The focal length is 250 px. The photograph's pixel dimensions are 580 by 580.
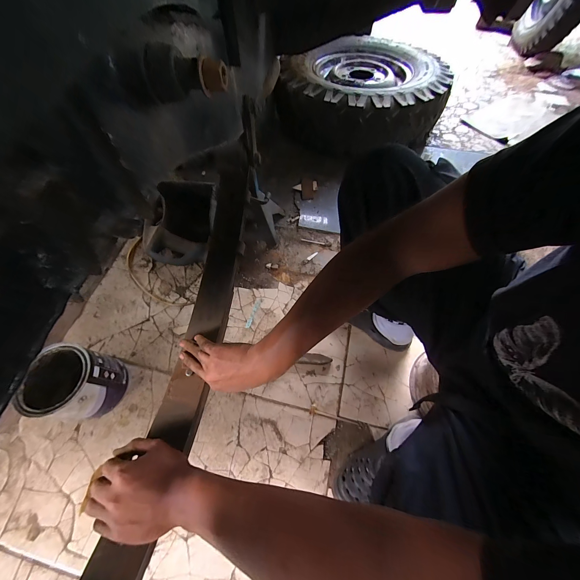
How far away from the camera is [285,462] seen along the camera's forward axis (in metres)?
0.579

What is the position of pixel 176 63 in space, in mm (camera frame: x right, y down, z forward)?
(-86, -172, 189)

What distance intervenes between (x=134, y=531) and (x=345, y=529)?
263mm

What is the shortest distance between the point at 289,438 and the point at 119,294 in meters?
0.646

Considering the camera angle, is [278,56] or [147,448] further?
[278,56]

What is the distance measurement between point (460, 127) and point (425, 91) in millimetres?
291

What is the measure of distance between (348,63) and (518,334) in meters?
1.265

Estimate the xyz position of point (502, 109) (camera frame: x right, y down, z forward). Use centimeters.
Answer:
(89.4, -76.2, 104.9)

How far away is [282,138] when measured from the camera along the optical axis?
1.071m

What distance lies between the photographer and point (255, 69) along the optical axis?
53.9 cm

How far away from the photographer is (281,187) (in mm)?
967

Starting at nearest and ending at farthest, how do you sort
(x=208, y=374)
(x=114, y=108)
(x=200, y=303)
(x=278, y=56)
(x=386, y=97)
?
(x=114, y=108)
(x=208, y=374)
(x=200, y=303)
(x=278, y=56)
(x=386, y=97)

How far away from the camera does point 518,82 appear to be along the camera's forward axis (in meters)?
1.089

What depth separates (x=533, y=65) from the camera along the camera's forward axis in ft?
3.623

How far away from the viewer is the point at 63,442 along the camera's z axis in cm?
58.2

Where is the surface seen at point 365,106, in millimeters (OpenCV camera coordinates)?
(262, -632, 858)

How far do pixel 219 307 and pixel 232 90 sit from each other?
1.238 feet

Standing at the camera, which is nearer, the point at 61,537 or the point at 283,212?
the point at 61,537

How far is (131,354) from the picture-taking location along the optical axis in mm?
683

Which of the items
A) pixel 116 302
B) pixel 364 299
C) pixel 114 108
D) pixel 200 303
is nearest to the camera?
pixel 114 108

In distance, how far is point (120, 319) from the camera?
722 mm

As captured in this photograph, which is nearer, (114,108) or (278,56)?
(114,108)
